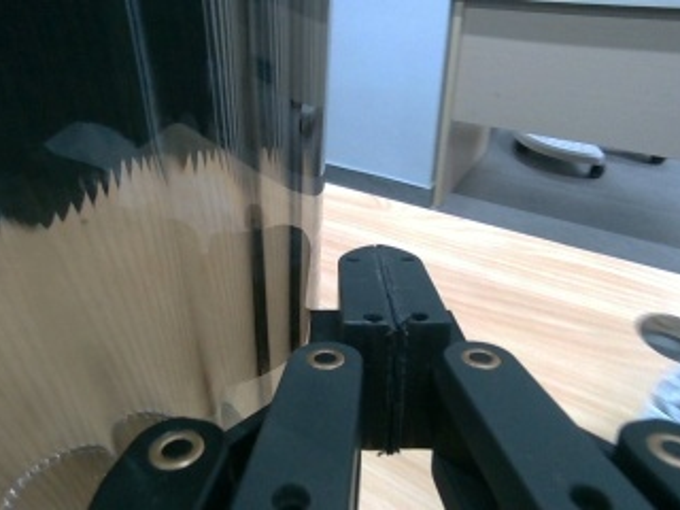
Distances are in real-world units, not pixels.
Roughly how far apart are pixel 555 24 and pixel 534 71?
0.403 feet

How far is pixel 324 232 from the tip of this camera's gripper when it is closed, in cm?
32.1

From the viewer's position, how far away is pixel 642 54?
112.4cm

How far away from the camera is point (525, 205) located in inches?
63.80

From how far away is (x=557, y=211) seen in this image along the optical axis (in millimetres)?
1580

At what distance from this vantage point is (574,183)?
1746 millimetres

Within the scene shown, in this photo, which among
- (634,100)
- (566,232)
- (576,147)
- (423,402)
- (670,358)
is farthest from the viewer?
(576,147)

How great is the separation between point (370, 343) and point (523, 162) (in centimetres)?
201.2

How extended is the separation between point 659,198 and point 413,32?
3.478 feet

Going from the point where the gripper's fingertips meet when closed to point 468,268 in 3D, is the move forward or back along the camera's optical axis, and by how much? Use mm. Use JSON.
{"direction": "forward", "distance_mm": 274}

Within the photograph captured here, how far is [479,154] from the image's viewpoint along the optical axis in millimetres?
1909

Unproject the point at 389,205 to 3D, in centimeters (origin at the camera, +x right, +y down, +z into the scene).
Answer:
(5.1, -5.1, 47.4)

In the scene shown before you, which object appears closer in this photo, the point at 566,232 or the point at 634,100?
the point at 634,100

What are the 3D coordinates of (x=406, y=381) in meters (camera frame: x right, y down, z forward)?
(0.012, 0.022, 0.082)

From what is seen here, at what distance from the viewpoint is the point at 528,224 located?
4.985 ft

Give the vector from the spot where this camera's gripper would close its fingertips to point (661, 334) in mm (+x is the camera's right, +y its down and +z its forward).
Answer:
(218, 49, 211)

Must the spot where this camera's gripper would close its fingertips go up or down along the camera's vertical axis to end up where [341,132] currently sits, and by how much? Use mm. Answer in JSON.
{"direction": "up", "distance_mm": 449}

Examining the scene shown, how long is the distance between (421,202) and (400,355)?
1.599 m

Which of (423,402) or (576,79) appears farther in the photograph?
(576,79)

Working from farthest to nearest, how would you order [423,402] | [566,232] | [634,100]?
[566,232] > [634,100] > [423,402]

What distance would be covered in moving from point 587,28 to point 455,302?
1.138 m

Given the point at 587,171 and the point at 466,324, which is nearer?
the point at 466,324

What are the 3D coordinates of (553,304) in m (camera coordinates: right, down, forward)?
(0.161, 0.038, 0.348)

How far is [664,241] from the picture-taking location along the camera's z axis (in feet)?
4.694

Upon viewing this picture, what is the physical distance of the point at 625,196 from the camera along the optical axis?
165.9 cm

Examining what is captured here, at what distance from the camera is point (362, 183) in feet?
5.640

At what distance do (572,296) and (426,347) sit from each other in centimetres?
32.1
